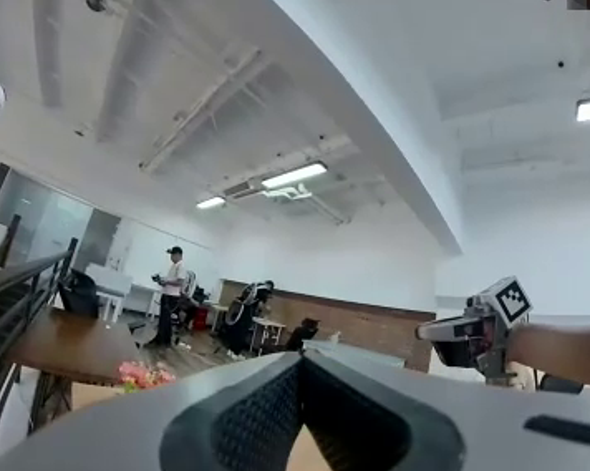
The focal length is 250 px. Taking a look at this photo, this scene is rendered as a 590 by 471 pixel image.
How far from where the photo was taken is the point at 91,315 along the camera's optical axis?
151.2 centimetres

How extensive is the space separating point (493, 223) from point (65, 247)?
903.7cm

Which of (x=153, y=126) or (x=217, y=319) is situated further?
(x=217, y=319)

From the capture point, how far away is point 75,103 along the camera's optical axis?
360.6cm

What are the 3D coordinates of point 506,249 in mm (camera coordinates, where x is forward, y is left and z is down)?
(2458, -2501, 190)

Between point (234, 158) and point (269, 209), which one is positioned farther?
point (269, 209)

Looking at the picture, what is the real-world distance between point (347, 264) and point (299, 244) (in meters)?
1.23

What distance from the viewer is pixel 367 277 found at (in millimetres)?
3819

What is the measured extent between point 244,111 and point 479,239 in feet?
11.38

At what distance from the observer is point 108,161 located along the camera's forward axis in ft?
16.53

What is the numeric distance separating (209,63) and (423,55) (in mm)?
2289

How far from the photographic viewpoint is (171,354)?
3.40 meters

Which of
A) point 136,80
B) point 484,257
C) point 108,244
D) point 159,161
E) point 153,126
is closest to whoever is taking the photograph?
point 484,257

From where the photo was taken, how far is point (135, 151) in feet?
16.36

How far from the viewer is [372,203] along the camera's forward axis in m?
4.12

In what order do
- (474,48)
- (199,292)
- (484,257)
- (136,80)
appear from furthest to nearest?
(199,292), (136,80), (484,257), (474,48)

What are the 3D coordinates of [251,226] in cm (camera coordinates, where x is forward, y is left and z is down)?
(634.0, 112.4, -22.9)

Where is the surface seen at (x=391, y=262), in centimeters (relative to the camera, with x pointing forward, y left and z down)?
(360.0, -144.6, 41.6)

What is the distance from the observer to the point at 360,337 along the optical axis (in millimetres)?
3646

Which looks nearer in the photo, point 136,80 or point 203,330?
point 136,80

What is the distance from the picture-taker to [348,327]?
12.542 ft

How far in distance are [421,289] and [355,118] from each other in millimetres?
2809

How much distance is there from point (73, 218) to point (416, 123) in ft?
26.04
